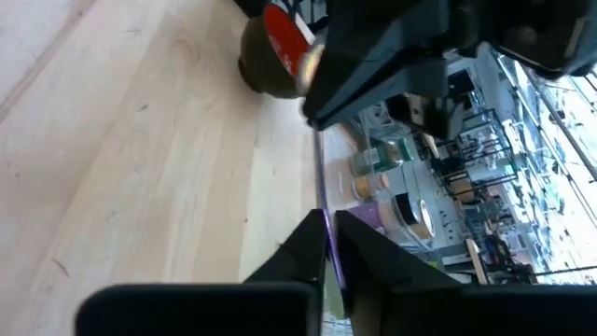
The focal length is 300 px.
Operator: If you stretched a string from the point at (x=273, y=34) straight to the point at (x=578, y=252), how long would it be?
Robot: 4632 millimeters.
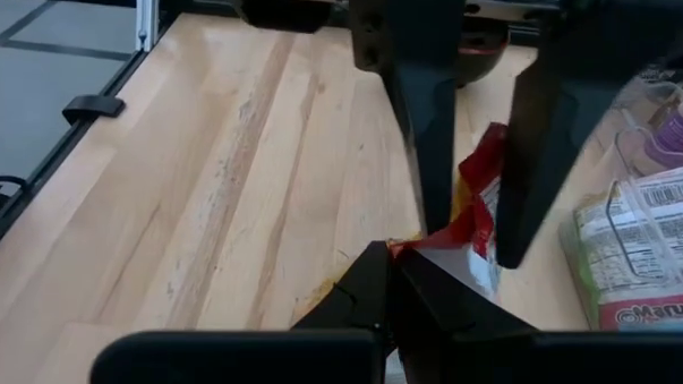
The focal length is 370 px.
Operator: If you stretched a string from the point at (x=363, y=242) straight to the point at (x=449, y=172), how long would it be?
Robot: 225 millimeters.
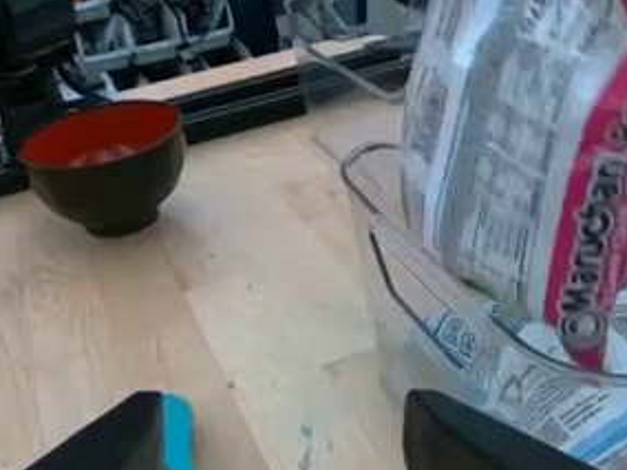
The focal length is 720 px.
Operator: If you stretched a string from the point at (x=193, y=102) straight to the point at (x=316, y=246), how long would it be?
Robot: 258 millimeters.
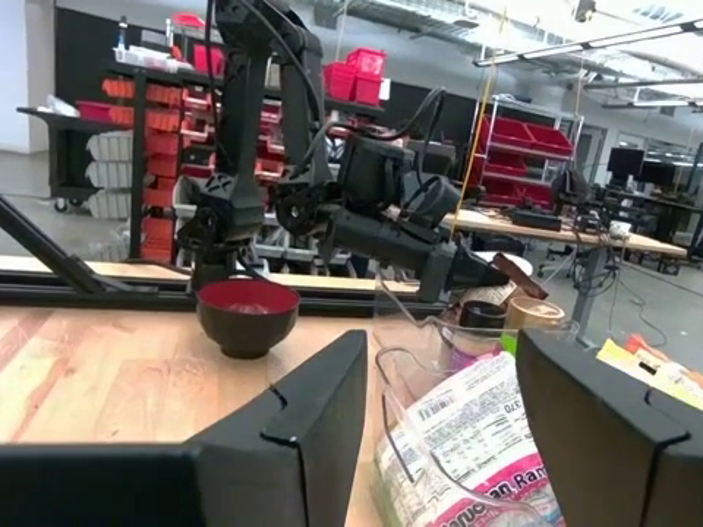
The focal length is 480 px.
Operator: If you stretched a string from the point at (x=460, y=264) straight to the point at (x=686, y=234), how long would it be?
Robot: 6188 millimeters.
